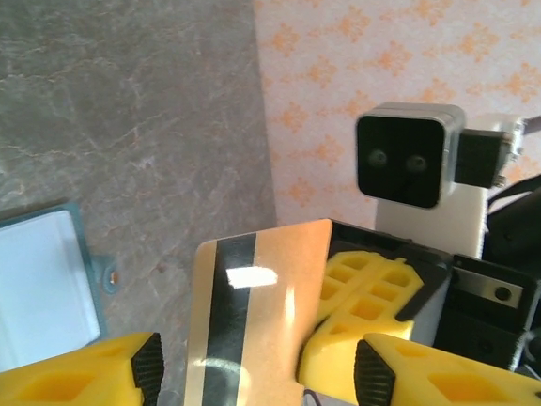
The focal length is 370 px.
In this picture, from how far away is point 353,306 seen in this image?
13.3 cm

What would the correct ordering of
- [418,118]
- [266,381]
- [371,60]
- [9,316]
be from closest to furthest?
[266,381] < [418,118] < [9,316] < [371,60]

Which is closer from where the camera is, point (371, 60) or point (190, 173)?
point (190, 173)

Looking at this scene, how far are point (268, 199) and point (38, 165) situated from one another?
1.449ft

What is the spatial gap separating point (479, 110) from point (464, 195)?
1.731ft

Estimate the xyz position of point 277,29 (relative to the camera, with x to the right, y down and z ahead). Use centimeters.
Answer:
(1.3, -32.2, 69.2)

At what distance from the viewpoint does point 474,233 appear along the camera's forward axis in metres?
0.169

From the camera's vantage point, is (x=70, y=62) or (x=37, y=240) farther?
(x=70, y=62)

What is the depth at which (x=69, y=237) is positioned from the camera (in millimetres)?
241

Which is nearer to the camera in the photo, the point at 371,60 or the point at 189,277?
the point at 189,277

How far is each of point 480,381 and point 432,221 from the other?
11.6cm

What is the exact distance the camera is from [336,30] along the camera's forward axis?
661mm

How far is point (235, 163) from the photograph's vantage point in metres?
0.527

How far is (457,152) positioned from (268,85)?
0.597 m

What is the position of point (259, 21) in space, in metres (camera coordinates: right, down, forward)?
(-0.021, -0.342, 0.700)

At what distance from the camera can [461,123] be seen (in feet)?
0.512

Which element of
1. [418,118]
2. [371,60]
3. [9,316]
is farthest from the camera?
[371,60]

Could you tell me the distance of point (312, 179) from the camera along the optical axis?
71.3 centimetres

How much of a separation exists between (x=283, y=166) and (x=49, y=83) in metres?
0.512

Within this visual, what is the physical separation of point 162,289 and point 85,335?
99 millimetres

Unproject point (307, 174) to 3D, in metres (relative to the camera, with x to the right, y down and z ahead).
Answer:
(0.070, -0.055, 0.715)

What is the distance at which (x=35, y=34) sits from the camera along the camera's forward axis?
0.238 meters

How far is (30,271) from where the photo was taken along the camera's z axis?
0.701 feet
